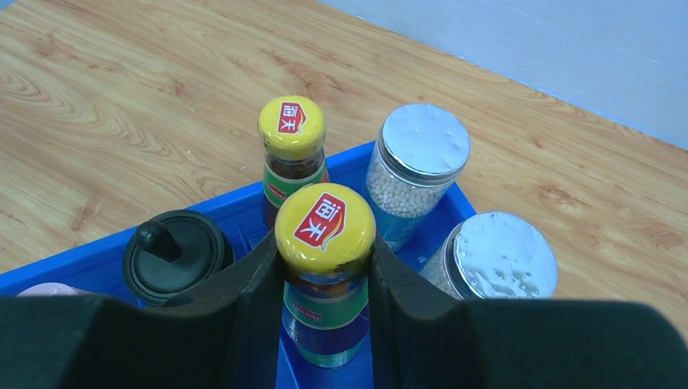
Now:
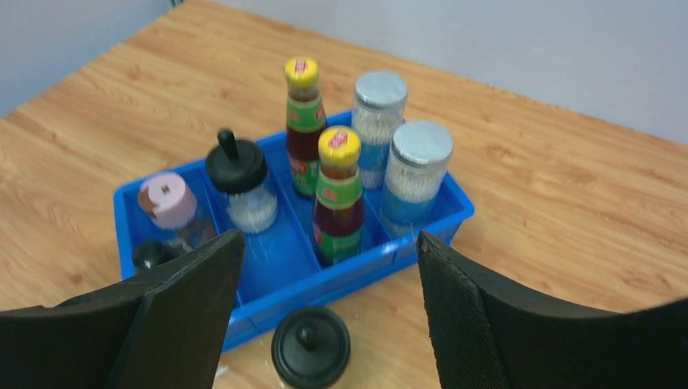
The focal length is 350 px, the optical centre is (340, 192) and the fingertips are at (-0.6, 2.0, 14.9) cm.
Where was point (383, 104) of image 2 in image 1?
[429, 173]
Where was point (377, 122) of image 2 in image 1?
[412, 193]
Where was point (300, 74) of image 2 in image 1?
[288, 136]
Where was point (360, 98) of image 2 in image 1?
[390, 153]
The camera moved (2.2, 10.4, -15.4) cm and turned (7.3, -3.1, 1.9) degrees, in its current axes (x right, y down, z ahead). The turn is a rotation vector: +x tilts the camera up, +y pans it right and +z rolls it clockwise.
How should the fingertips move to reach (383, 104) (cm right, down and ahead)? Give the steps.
Same point in image 1: (429, 173)
Lens distortion: small
With the camera's turn undone = (429, 173) rotated by (-7.3, 3.1, -1.9) degrees = (450, 214)
Disparity in y = 214 − 104 = 110 px
Pixels from centre = 214 − 192 = 22 px
Depth = (focal length × move down − pixels from centre × move ahead) ÷ disparity = (350 × 10.4 − 22 × (-15.4)) ÷ 110 = (3640 − (-338.8)) ÷ 110 = 3978.8 ÷ 110 = 36.2 cm
Right of the camera = (x − centre x) × depth ÷ focal length = (383 − 340) × 36.2 ÷ 350 = 4.4 cm
Down from the camera = (y − centre y) × depth ÷ focal length = (104 − 192) × 36.2 ÷ 350 = -9.1 cm
From the fingertips = (right, down, depth) − fingertips = (4.4, -9.1, 36.2) − (-0.6, 2.0, 14.9) = (5.0, -11.1, 21.3) cm
Between the fingers? no
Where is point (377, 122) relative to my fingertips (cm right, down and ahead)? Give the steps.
Same point in image 1: (412, 193)
Lens distortion: small
With the camera's turn undone = (412, 193) rotated by (-7.3, 3.1, -1.9) degrees = (433, 235)
Disparity in y = 235 − 122 = 113 px
Pixels from centre = 235 − 192 = 43 px
Depth = (focal length × move down − pixels from centre × move ahead) ÷ disparity = (350 × 10.4 − 43 × (-15.4)) ÷ 113 = (3640 − (-662.2)) ÷ 113 = 4302.2 ÷ 113 = 38.1 cm
Right of the camera = (x − centre x) × depth ÷ focal length = (377 − 340) × 38.1 ÷ 350 = 4.0 cm
Down from the camera = (y − centre y) × depth ÷ focal length = (122 − 192) × 38.1 ÷ 350 = -7.6 cm
From the fingertips = (right, down, depth) − fingertips = (4.0, -7.6, 38.1) − (-0.6, 2.0, 14.9) = (4.6, -9.6, 23.2) cm
Between the fingers? no
